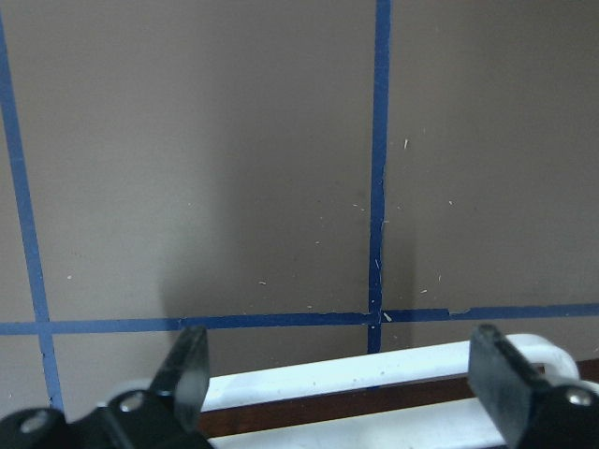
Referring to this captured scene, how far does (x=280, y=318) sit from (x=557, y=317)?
0.206 m

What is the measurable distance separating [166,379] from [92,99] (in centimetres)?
23.3

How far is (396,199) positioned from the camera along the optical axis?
302 mm

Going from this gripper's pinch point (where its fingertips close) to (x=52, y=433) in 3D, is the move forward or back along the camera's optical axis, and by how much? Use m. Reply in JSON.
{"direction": "back", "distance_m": 0.068}

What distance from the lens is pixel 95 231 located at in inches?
11.87

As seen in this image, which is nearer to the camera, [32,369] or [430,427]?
[430,427]

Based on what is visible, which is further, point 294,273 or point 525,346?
point 294,273

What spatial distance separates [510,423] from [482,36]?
0.249 m

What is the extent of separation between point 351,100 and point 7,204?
24.2 cm

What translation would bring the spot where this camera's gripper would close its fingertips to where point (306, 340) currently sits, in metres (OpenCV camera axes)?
(-0.012, 0.048, 0.165)

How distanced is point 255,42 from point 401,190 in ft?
0.449

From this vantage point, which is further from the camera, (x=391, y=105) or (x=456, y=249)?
(x=456, y=249)

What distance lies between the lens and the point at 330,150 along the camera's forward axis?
294 millimetres

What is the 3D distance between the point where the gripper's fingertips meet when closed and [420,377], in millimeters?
39

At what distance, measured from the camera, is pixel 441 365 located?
0.550 feet

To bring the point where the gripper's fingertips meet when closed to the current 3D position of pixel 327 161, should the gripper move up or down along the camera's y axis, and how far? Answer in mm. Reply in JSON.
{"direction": "up", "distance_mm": 80}

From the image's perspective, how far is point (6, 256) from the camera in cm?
30.4

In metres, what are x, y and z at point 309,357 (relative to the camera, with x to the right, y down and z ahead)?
(0.002, 0.101, 0.327)

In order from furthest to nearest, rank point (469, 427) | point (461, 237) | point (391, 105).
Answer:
point (461, 237), point (391, 105), point (469, 427)

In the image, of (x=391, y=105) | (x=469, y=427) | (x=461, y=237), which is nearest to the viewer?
(x=469, y=427)

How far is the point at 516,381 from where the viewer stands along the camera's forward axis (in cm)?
10.9

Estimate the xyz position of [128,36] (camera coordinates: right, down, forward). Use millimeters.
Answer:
(-112, -118, 274)

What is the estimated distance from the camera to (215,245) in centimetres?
30.6

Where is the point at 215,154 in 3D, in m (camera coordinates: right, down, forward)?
(-0.061, -0.046, 0.292)

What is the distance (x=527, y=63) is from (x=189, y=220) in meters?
0.248

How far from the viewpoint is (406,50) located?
11.06 inches

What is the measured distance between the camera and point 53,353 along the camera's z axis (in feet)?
1.053
